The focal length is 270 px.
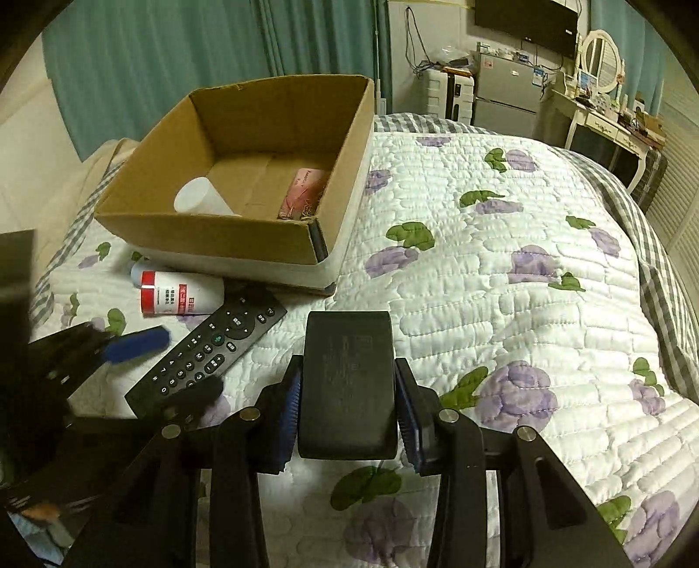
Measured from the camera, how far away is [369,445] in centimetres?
8.6

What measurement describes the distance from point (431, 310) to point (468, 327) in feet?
0.084

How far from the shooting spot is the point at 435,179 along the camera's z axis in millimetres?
257

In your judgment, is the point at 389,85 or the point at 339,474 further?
the point at 389,85

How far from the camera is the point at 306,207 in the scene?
24.5 centimetres

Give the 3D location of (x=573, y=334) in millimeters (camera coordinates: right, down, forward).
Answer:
(136, 25, 120)

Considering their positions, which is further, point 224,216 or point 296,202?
point 296,202

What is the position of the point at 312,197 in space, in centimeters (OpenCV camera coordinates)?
(-3.5, -9.3, 24.9)

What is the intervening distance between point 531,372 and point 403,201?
0.619ft

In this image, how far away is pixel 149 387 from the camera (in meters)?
0.143

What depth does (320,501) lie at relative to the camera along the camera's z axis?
119 mm

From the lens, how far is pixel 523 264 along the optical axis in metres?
0.156

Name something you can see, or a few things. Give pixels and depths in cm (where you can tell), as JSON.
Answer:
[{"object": "remote", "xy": [209, 349], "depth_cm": 17.4}, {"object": "fridge", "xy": [506, 91], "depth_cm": 96.8}, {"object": "pink packet", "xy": [303, 192], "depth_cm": 25.3}, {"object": "white cup", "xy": [199, 199], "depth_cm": 15.1}, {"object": "mirror", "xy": [601, 61]}]

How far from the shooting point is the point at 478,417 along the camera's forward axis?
0.375ft

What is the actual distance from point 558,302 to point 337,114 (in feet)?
0.834

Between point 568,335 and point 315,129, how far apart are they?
0.964 ft

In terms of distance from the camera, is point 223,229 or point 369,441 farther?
point 223,229

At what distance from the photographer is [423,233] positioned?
0.219m
